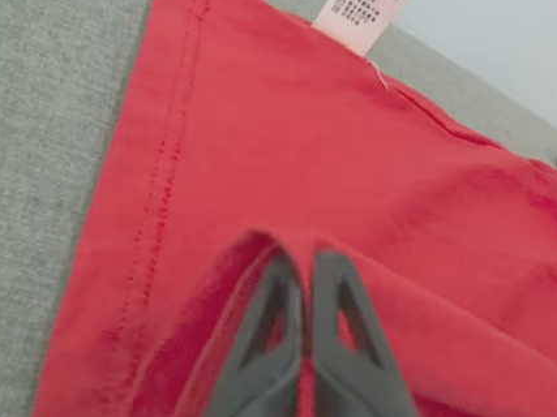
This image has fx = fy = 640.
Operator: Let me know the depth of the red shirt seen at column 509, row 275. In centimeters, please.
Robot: The camera is 22.2 cm from the red shirt seen at column 509, row 275.
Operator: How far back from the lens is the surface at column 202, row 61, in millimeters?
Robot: The camera is 197 mm from the surface at column 202, row 61.
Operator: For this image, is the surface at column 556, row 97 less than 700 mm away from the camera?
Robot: yes
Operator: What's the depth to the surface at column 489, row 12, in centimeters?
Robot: Roughly 49.2 cm from the viewpoint.
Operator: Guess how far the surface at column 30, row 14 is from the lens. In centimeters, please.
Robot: About 17.4 cm from the camera.
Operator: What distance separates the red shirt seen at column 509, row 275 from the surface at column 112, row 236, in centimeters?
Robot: ~14.4 cm
